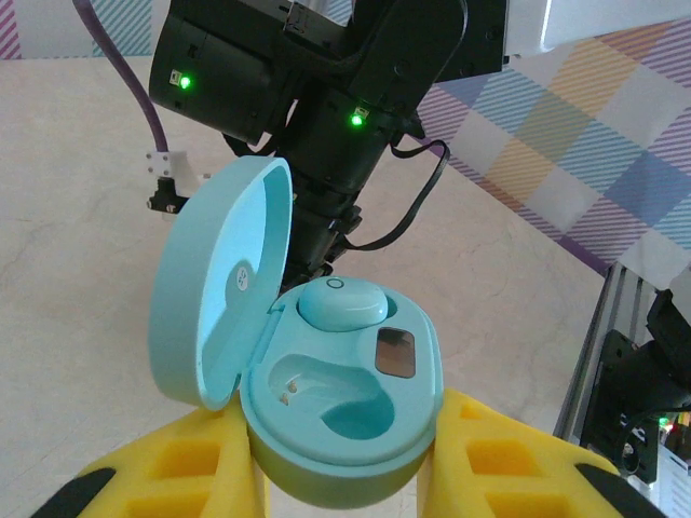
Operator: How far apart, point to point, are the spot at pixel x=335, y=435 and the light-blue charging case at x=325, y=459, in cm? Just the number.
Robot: 0.4
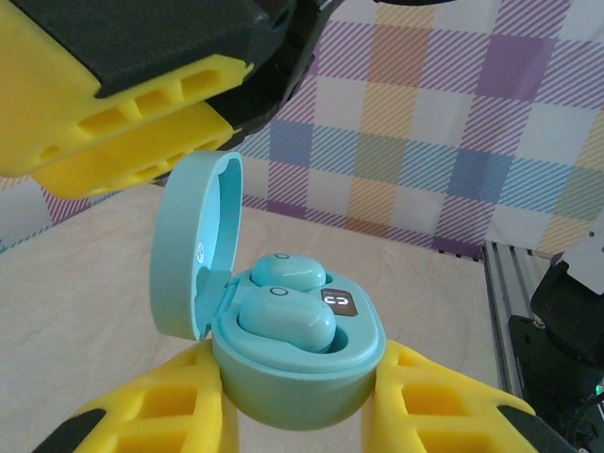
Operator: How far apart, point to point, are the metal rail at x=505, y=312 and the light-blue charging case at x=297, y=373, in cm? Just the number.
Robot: 54.2
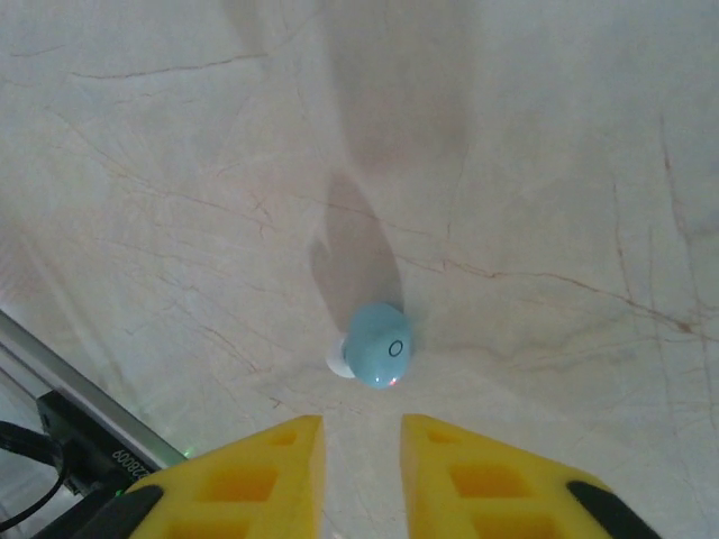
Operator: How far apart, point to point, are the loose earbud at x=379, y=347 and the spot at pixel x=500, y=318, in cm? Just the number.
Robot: 2.9
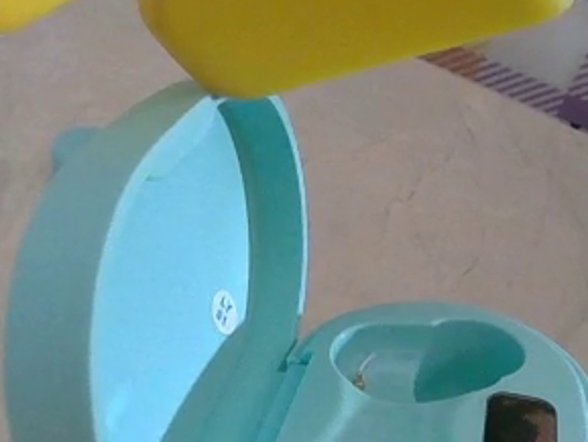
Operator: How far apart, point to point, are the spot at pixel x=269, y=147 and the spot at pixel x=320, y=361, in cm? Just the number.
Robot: 2.8
